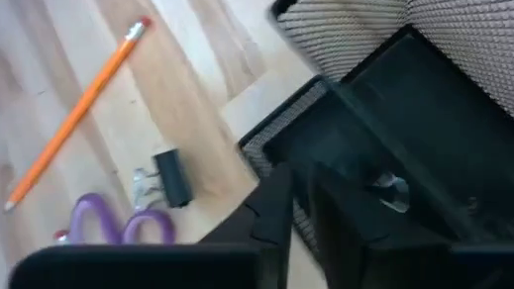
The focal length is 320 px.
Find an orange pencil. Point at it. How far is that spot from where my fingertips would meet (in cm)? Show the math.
Where the fingertips would meet: at (307, 179), depth ~ 10.9 cm
Orange pencil: at (115, 60), depth ~ 23.8 cm
Forward = object depth - fingertip depth = 23.8 - 10.9 = 12.9 cm
Right of the fingertips ~ -13.0 cm
Down from the fingertips ~ -6.6 cm
Distance = sqrt(forward**2 + right**2 + down**2) = sqrt(12.9**2 + (-13.0)**2 + (-6.6)**2) = 19.5 cm
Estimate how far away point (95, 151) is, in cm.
23.5
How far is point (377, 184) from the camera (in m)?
0.16
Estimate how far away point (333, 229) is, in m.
0.08
